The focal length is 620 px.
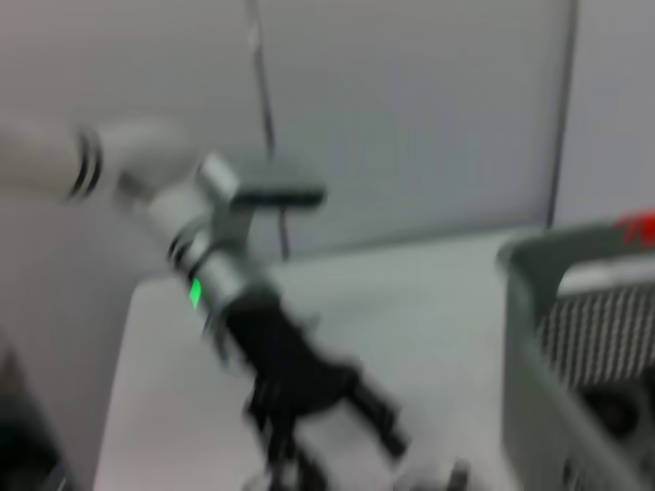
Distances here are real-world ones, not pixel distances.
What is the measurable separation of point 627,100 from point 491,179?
0.673 ft

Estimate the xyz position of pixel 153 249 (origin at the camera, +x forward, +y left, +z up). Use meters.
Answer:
(0.802, 0.233, -0.001)

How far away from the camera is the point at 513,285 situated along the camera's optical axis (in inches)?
16.49

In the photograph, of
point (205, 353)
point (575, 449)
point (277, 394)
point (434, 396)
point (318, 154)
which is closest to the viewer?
point (575, 449)

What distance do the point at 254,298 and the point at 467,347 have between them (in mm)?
279

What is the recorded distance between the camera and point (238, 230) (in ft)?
1.657

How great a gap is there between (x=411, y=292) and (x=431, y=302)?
32mm

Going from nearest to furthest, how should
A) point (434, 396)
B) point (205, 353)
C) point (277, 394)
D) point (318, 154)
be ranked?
point (277, 394)
point (434, 396)
point (205, 353)
point (318, 154)

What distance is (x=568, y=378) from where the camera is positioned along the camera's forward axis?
543 millimetres

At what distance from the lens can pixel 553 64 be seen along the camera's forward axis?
76.8 centimetres

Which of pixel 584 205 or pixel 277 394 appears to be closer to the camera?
pixel 277 394

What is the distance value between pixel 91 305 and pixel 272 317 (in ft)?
1.486

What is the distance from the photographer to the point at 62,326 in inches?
33.08

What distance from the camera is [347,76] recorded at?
2.389 ft

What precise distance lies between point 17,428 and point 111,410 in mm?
921

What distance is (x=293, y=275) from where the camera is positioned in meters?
0.807

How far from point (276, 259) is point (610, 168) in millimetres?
427

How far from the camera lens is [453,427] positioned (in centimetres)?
55.6

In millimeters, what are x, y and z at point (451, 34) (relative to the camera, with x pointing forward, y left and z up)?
(728, -138, 249)

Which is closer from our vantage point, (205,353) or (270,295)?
(270,295)

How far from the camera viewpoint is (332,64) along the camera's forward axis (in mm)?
719

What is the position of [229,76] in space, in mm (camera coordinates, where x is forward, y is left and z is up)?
(705, 118, 195)

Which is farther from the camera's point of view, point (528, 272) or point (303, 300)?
point (303, 300)
